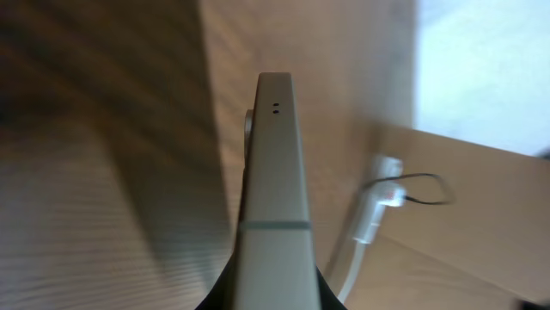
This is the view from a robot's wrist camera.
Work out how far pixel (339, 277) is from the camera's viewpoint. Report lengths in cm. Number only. 62.6
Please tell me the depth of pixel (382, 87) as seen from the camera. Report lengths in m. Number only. 0.422
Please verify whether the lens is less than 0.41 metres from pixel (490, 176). no
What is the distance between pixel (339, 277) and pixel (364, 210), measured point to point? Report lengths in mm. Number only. 162
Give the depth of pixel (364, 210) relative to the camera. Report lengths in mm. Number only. 628
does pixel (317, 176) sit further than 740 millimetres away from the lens no
